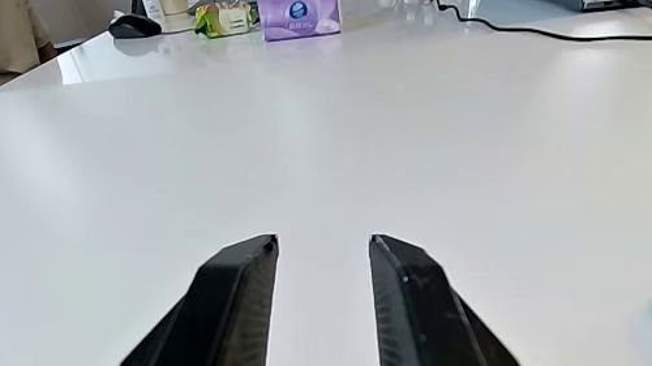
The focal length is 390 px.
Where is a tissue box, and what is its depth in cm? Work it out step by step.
Pixel: (294, 11)
Edge pixels: (259, 15), (338, 6)
Size in the image = √((338 - 259)² + (15 - 6)²) = 80 px
Actual size ≈ 12.1 cm
Depth = focal length × actual size / size in the image = 390 × 12.1 / 80 = 59.0 cm
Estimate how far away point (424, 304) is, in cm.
6.6
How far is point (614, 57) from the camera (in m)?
0.376
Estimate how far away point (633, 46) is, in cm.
39.6
